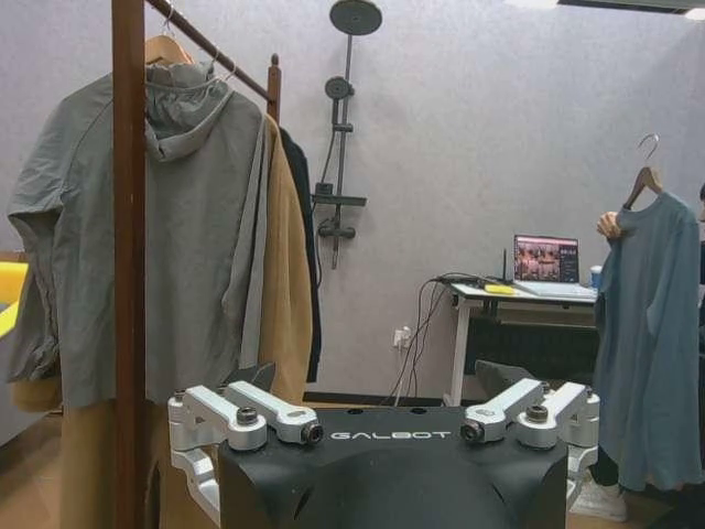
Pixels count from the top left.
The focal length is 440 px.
### Camera distance of pixel 565,63 (cm)? Roughly is fine.
224 cm, roughly.

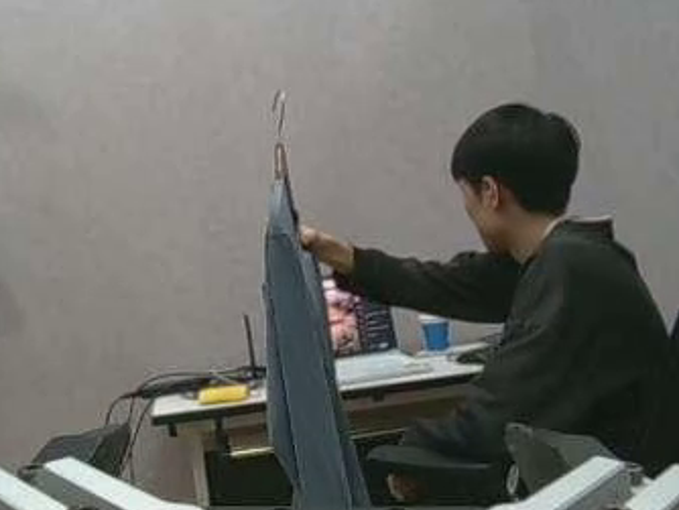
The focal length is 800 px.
### Camera distance of pixel 240,59 (cm)? Roughly is fine.
235 cm, roughly.

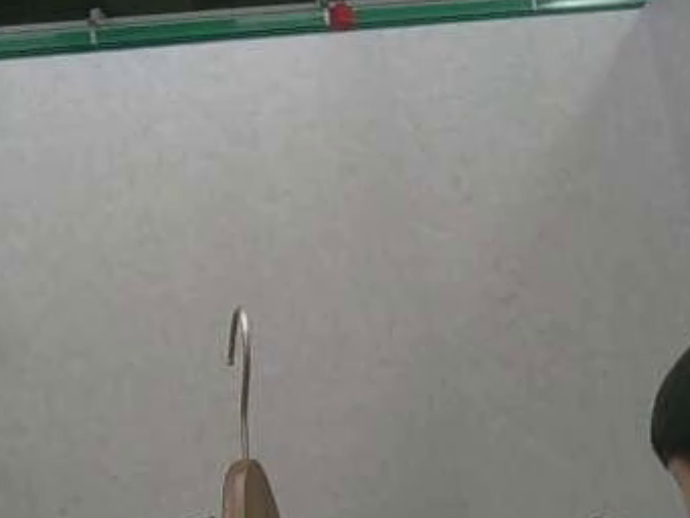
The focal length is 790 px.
### Camera distance of pixel 33,486 (cm)? Roughly is fine.
151 cm, roughly.

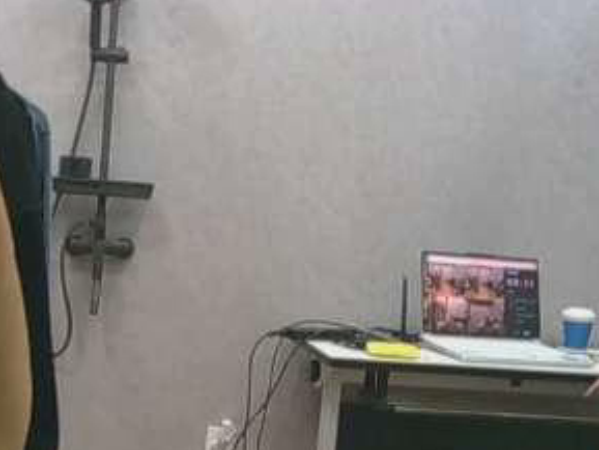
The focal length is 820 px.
### Camera distance of pixel 293,399 (cm)? Roughly is fine.
240 cm, roughly.

